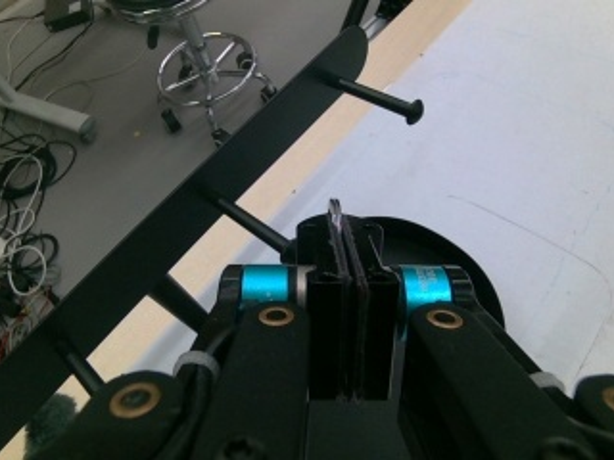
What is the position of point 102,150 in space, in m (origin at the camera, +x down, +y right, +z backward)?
(-0.262, -0.671, -1.337)

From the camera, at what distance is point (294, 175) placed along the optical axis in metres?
0.38

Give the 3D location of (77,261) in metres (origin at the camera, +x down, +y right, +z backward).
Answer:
(0.089, -0.645, -1.145)

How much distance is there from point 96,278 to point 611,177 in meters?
0.37

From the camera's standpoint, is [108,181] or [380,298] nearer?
[380,298]

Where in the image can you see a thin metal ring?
[334, 213]

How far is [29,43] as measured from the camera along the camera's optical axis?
1.71m

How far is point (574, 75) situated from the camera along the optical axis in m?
0.38

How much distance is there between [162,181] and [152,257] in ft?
3.88

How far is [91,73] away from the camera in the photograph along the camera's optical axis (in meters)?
1.54

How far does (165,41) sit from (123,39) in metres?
0.20

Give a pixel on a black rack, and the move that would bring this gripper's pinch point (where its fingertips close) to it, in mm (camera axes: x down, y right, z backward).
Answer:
[179,225], offset (-8, -50, -26)

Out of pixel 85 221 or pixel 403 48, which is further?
pixel 85 221

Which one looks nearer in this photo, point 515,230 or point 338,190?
point 515,230

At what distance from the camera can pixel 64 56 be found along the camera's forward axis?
1624 mm

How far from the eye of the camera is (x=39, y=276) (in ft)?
3.64

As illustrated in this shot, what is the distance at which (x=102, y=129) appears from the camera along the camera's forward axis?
138.3 cm

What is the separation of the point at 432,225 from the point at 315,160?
124 millimetres

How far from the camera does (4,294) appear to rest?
3.568 feet
